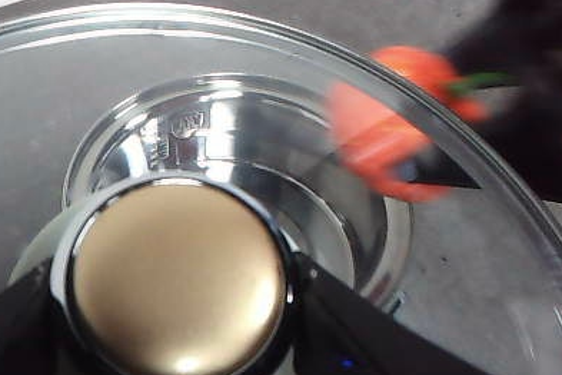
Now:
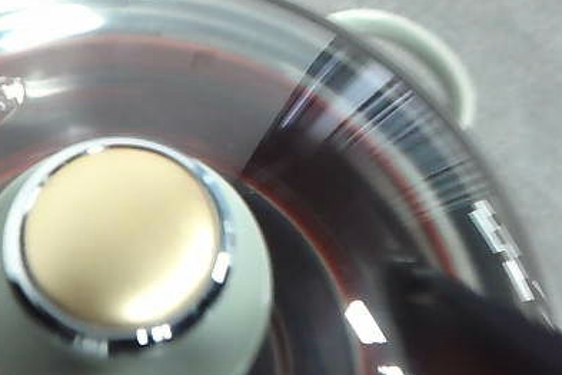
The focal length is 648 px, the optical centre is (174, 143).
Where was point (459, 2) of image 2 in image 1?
hidden
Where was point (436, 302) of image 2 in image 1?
on the gripper
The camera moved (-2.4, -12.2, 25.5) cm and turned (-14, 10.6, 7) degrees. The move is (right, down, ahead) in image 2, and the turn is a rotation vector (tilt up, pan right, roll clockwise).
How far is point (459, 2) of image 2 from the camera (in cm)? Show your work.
Same point in image 1: hidden, so can't triangulate
Estimated depth ≈ 42.4 cm
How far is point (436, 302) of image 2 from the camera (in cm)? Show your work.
Same point in image 1: it moves with the camera, so can't triangulate
Estimated depth ≈ 11.1 cm
